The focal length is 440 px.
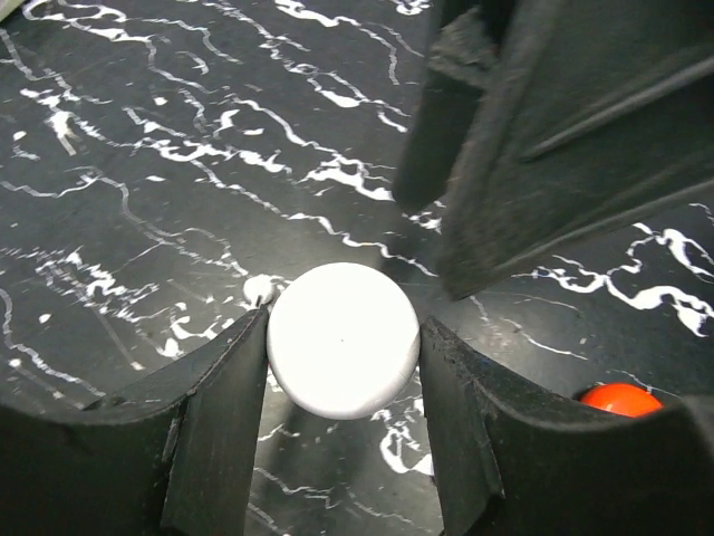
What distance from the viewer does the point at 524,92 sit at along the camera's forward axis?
8.8cm

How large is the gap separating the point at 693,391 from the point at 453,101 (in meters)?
0.225

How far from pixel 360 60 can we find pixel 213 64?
0.103 m

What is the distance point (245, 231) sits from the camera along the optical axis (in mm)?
265

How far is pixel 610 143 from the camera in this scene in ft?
0.299

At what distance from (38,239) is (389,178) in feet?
0.708

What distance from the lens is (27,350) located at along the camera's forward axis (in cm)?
23.6

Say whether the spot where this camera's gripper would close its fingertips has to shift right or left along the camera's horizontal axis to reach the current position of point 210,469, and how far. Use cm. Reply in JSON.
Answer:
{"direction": "left", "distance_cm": 2.6}

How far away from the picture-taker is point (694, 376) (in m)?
0.252

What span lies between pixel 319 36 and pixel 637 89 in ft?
0.911

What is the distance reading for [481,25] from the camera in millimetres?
153

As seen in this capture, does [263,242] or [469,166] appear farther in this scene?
[263,242]

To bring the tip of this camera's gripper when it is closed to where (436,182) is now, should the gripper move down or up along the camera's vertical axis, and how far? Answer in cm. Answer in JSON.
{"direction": "up", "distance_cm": 5.4}

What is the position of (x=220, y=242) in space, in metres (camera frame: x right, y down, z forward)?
(-0.077, -0.017, 0.262)

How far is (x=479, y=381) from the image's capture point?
8.9 cm

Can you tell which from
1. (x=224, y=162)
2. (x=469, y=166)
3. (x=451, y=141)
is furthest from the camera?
(x=224, y=162)

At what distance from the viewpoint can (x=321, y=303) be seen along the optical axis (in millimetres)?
136

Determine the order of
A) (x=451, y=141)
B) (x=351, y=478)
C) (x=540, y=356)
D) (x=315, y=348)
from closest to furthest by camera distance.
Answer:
(x=315, y=348)
(x=451, y=141)
(x=351, y=478)
(x=540, y=356)

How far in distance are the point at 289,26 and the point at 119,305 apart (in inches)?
8.97

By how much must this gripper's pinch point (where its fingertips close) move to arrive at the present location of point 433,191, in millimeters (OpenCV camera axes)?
(36, -51, 26)

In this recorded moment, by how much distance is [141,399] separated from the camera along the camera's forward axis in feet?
0.257

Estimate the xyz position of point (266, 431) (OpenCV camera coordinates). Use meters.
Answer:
(-0.044, 0.085, 0.230)

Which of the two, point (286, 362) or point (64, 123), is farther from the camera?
point (64, 123)

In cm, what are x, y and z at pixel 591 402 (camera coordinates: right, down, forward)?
(12.8, 6.9, 22.9)

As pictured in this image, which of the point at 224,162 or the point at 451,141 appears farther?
the point at 224,162

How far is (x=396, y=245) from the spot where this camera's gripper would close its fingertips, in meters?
0.127

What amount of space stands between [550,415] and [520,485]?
0.013m
